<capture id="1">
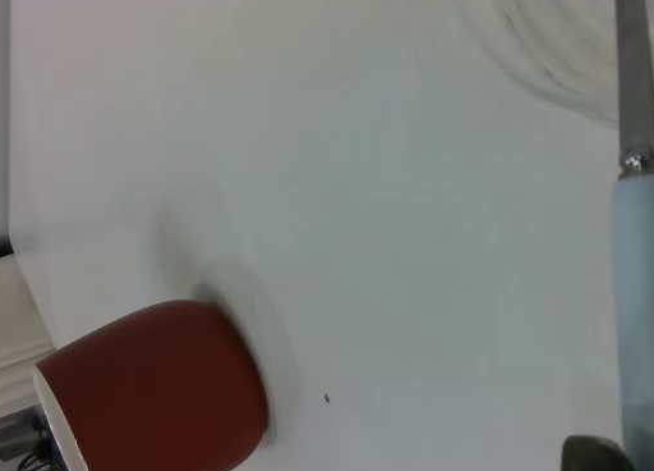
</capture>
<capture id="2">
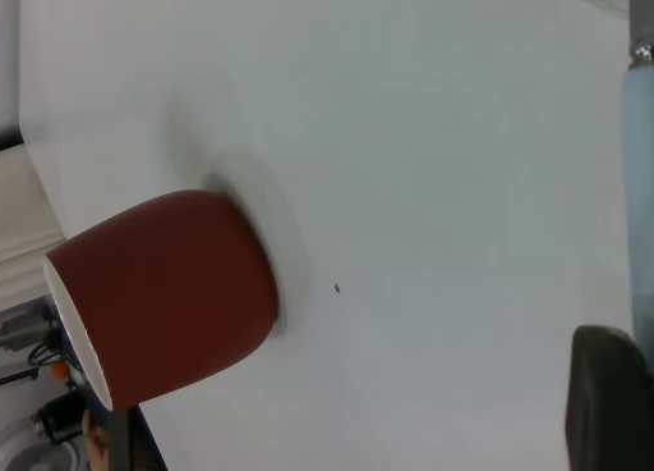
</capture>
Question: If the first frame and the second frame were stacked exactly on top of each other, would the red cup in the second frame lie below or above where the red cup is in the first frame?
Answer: Above

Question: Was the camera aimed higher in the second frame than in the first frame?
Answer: No

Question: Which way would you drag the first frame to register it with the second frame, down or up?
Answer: Up

